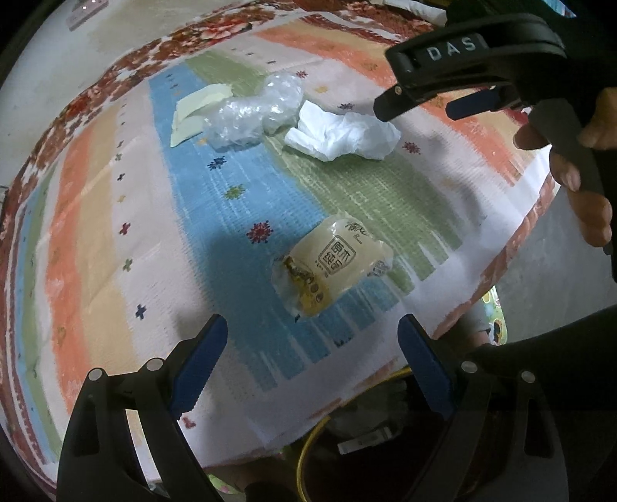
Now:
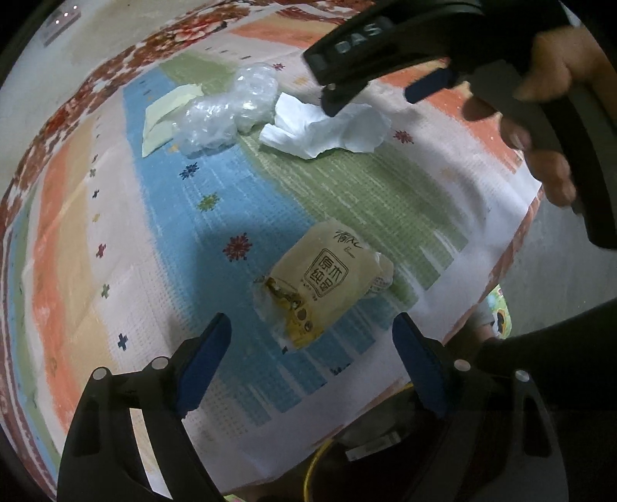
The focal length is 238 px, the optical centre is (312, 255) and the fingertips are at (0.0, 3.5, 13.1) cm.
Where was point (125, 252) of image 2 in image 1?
[150, 231]
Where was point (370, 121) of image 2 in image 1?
[382, 131]
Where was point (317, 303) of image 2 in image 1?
[328, 279]
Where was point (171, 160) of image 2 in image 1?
[199, 152]
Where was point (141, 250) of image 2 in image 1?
[167, 229]
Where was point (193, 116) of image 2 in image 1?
[225, 114]
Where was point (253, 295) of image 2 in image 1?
[272, 272]
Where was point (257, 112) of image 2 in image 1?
[283, 116]
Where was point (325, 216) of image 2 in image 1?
[338, 210]
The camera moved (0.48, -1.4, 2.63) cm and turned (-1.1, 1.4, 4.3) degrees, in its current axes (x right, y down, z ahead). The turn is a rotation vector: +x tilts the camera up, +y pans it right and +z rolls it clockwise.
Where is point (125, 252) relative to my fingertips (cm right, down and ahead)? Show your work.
Match in image 1: (150, 231)
Lens distortion: too large to triangulate
Depth ≈ 18.4 cm
Right of the camera ≈ -18.7 cm
Down from the camera ≈ -0.3 cm
From the fingertips = (right, down, depth) − fingertips = (-18.7, -0.3, 18.4) − (0.0, 3.5, 13.1) = (-18.7, -3.8, 5.3) cm
Would closing now pinch that exact spot? no
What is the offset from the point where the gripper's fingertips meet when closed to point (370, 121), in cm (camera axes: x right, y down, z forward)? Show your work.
Match in image 1: (382, 131)
Lens distortion: too large to triangulate
Depth ≈ 18.6 cm
Right of the camera ≈ 5.2 cm
Down from the camera ≈ -12.2 cm
From the fingertips = (right, down, depth) − fingertips = (5.2, -12.2, 18.6) − (0.0, 3.5, 13.1) = (5.2, -15.7, 5.5) cm
Would closing now pinch that exact spot? no
